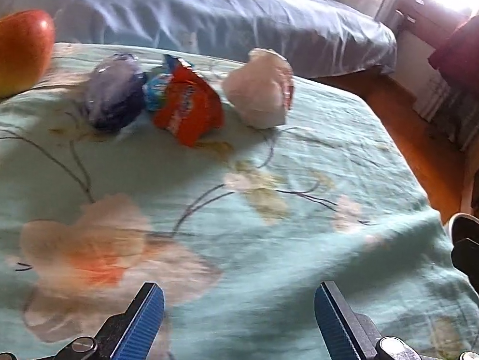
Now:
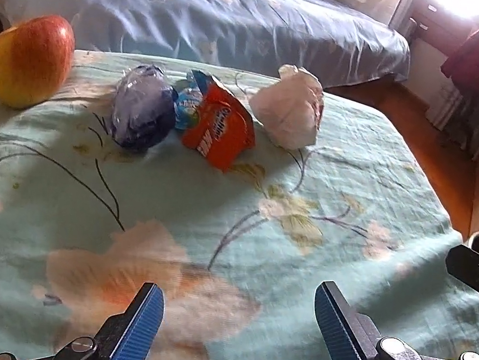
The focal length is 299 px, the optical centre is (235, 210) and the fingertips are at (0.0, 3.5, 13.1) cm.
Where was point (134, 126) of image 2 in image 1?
[106, 107]
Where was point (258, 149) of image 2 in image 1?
[227, 128]
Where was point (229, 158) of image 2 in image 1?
[196, 136]
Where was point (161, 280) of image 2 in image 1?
[126, 248]
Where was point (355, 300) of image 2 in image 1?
[320, 269]
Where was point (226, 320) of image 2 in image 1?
[186, 285]
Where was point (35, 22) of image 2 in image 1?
[18, 15]
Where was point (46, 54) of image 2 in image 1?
[27, 45]
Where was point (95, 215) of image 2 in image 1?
[68, 190]
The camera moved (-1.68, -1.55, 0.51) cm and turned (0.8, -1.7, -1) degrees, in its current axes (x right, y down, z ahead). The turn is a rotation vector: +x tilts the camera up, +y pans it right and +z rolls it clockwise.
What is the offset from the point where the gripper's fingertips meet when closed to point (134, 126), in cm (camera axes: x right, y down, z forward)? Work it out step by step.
In image 1: (106, 107)
Lens distortion: too large to triangulate
Depth ≈ 19.2 cm
Right of the camera ≈ -7.0 cm
Down from the camera ≈ -5.8 cm
From the fingertips = (right, down, depth) - fingertips = (-7.0, -5.8, 19.2) - (0.0, 3.5, 13.1) = (-7.0, -9.3, 6.1) cm
Between the fingers? no
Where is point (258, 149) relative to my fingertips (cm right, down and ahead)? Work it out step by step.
In image 1: (227, 128)
Lens distortion: small
With the camera's turn undone = (227, 128) rotated by (-0.8, 1.7, 1) degrees = (237, 132)
Disparity in x = 237 - 258 = -21 px
Pixels from centre = 237 - 235 = 2 px
Depth = (focal length · move right - pixels from centre · move ahead) / disparity = (299 · (-1.68) - 2 · 0.51) / (-21) = (-502.32 - 1.02) / (-21) = -503.34 / (-21) = 24.0 cm
Right of the camera = (x - centre x) · depth / focal length = (258 - 235) · 24.0 / 299 = 1.8 cm
Down from the camera = (y - centre y) · depth / focal length = (149 - 210) · 24.0 / 299 = -4.9 cm
From the fingertips = (right, down, depth) - fingertips = (1.8, -4.9, 24.0) - (0.0, 3.5, 13.1) = (1.8, -8.4, 10.9) cm
Between the fingers? no
